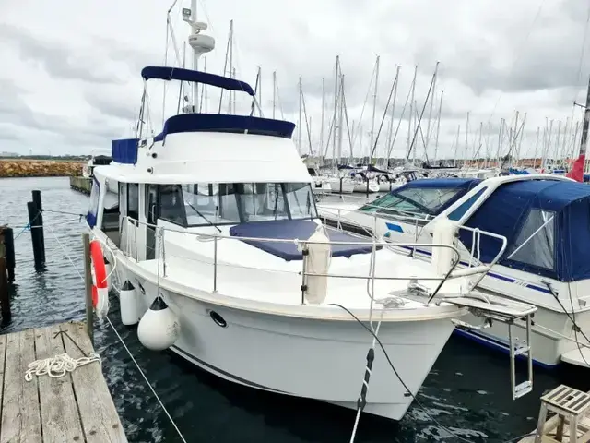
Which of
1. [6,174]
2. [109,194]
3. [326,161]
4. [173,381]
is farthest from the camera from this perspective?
[6,174]

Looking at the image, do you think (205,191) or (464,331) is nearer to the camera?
(205,191)

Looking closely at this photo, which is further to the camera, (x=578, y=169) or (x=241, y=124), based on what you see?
(x=578, y=169)

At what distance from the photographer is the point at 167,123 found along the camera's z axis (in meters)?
6.96

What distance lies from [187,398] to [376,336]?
3.05 metres

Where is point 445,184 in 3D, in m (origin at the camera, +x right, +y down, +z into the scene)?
(3.52, -0.87, 9.83)

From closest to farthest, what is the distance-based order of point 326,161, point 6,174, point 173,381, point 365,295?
1. point 365,295
2. point 173,381
3. point 326,161
4. point 6,174

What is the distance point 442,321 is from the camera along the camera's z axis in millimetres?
4371

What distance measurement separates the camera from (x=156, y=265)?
236 inches

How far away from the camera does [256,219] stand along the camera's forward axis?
6.80 meters

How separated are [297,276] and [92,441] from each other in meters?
2.51

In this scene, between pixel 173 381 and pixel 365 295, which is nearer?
pixel 365 295

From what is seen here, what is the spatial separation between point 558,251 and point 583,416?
303 cm

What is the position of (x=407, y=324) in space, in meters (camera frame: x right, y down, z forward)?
(1.15, 1.05, 4.28)

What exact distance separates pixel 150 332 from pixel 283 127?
4320mm

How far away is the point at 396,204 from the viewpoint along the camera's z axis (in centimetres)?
1074

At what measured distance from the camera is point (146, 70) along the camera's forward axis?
829cm

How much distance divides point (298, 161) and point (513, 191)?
416cm

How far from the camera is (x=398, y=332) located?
434 centimetres

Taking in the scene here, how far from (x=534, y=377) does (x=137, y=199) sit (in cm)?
731

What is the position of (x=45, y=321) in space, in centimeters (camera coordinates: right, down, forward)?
(-517, 208, 873)

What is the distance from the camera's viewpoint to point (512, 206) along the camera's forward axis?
308 inches

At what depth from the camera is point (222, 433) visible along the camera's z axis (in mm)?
5121
